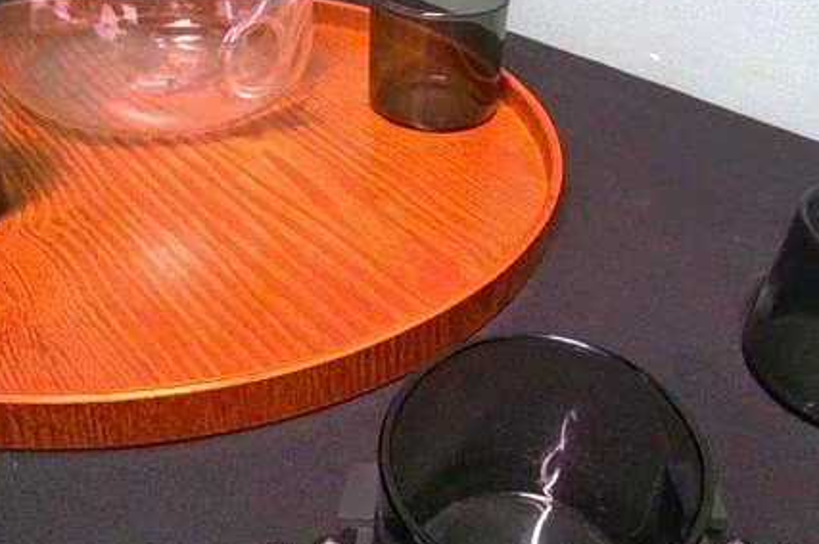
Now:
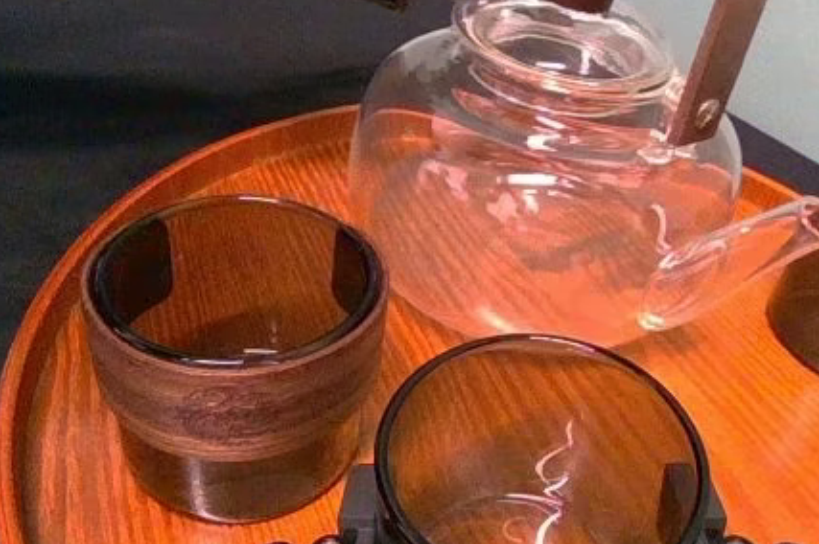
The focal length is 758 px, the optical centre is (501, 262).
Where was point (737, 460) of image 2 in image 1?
[327, 184]
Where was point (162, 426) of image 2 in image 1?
out of view
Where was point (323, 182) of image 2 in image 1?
out of view
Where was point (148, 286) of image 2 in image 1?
out of view
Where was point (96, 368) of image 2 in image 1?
out of view
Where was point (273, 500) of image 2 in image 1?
out of view
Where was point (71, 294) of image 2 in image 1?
out of view
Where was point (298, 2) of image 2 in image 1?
out of view
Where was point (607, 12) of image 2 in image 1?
out of view
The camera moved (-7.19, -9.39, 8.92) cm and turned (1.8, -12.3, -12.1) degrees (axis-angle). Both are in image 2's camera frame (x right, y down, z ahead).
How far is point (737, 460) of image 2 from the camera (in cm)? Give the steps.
In image 1: (327, 184)
Lens distortion: small
Corrected for the turn = (327, 184) rotated by (-1.8, 12.3, 12.1) degrees = (509, 193)
Disparity in y = 193 - 460 = -267 px
Pixels from centre = 193 - 262 = -69 px
Depth = (focal length · move down - pixels from centre · move ahead) / disparity = (758 · (-9.39) - (-69) · 8.92) / (-267) = (-7117.62 - (-615.48)) / (-267) = -6502.14 / (-267) = 24.4 cm
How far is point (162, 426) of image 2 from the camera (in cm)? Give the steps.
In image 1: out of view, so can't triangulate
Depth by eye ≈ 16.5 cm
